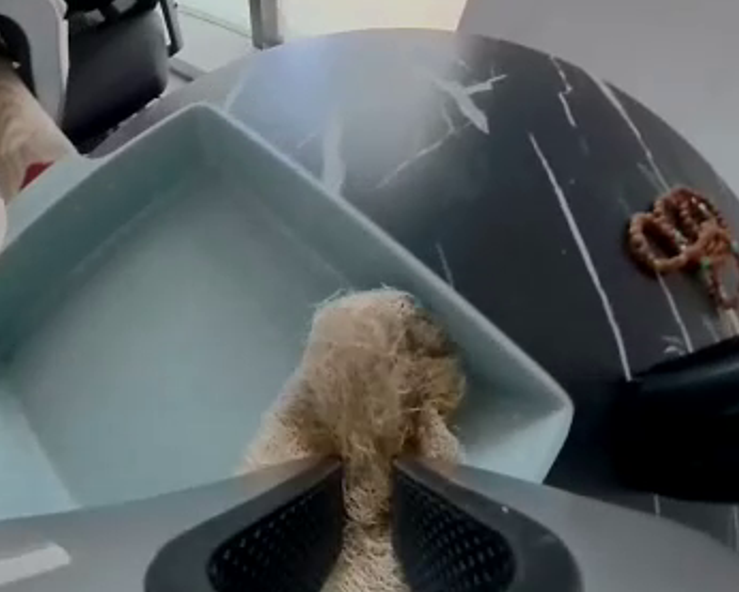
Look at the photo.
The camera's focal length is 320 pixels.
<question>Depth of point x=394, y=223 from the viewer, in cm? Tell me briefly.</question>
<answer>Measured from the camera, point x=394, y=223 is 16.1 centimeters away.</answer>
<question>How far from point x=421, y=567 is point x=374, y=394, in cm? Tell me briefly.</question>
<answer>Measured in 3D, the distance from point x=374, y=394 to point x=421, y=567 is 6.0 centimeters.</answer>
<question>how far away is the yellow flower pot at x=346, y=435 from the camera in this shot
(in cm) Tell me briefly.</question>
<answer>There isn't a yellow flower pot in this view.</answer>
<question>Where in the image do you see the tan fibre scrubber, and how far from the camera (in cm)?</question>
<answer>x=374, y=368, 10.8 centimeters</answer>
